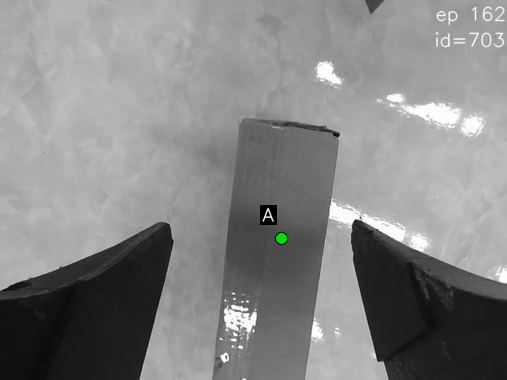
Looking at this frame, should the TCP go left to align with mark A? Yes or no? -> no
